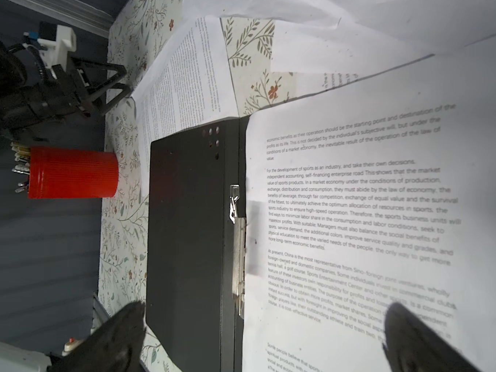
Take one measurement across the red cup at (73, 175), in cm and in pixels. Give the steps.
Real size ≈ 10.1 cm
Edges: (73, 149), (73, 198)
Size in pixels = 198 − 149 = 49 px
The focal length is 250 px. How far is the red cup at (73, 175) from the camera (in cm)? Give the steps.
Distance = focal length × real size / size in pixels = 250 × 10.1 / 49 = 51.5 cm
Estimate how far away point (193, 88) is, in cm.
35.5
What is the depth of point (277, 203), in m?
0.23
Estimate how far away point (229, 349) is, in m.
0.27
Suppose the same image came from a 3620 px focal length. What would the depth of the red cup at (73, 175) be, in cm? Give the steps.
Distance = focal length × real size / size in pixels = 3620 × 10.1 / 49 = 746.2 cm
